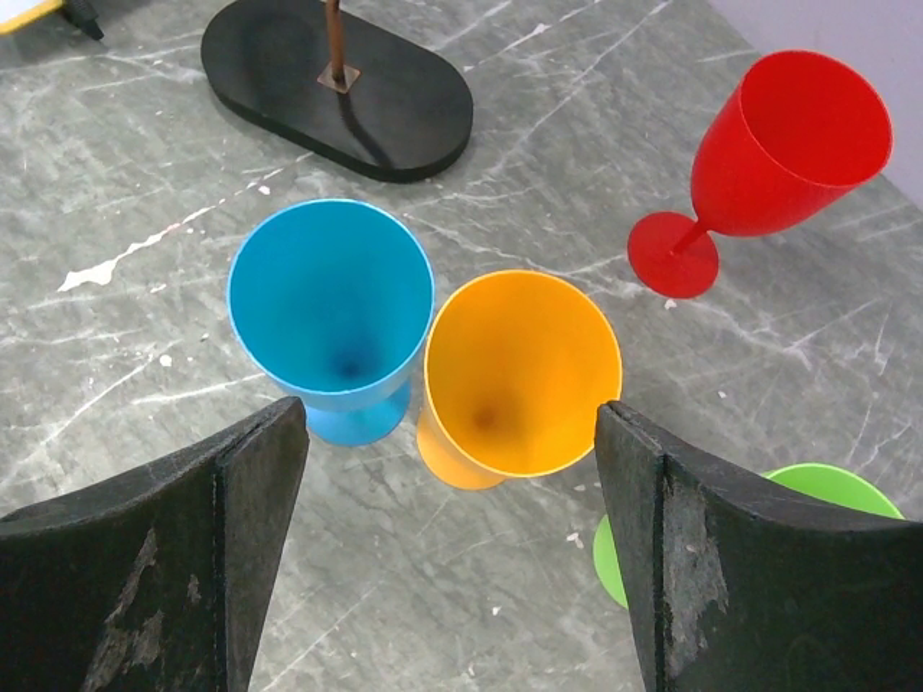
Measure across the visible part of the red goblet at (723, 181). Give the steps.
Real span ≈ 18.1 cm
Edges: (627, 247), (867, 83)
Span in pixels = √((867 - 627)² + (247 - 83)²) = 291 px
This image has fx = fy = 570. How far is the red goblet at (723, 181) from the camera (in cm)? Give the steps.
Depth = focal length × real span / span in pixels = 570 × 18.1 / 291 = 35.5 cm
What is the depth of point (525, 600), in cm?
35.3
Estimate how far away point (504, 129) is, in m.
0.462
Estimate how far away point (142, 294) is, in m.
0.383
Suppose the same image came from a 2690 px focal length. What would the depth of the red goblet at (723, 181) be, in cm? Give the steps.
Depth = focal length × real span / span in pixels = 2690 × 18.1 / 291 = 167.3 cm
